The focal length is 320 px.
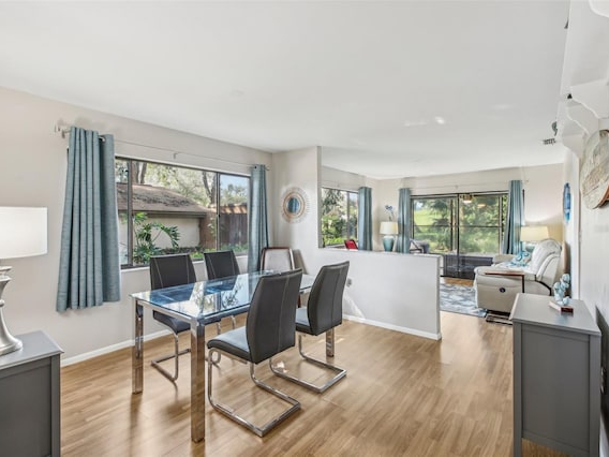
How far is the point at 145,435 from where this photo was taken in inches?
79.2

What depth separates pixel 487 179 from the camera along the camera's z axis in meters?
7.47

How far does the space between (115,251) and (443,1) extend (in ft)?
10.8

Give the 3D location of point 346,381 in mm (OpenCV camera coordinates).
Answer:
(350, 1288, 2747)

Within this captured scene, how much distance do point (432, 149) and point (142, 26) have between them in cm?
444

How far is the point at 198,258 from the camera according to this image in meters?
4.25

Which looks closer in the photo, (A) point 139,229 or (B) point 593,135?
(B) point 593,135

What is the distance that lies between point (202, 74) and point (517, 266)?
5.79 metres

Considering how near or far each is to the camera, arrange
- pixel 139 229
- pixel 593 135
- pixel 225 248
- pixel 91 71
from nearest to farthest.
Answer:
pixel 593 135 → pixel 91 71 → pixel 139 229 → pixel 225 248

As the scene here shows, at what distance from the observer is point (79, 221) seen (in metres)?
2.92

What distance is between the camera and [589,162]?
78.5 inches

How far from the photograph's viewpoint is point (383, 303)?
413 centimetres

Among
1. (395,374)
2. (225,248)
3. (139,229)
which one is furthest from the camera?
(225,248)

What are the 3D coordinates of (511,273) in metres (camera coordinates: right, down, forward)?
(2.79, 0.60, 4.52)

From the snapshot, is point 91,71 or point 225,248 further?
point 225,248

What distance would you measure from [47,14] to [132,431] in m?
2.51

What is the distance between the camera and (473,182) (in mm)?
7654

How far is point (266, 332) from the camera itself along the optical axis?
2098 millimetres

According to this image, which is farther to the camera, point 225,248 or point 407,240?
point 407,240

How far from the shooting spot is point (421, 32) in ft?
6.38

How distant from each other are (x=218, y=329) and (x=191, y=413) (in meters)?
1.45

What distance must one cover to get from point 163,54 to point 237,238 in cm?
303

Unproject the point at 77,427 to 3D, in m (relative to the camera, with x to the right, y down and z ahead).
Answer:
(-1.50, 1.31, 2.06)
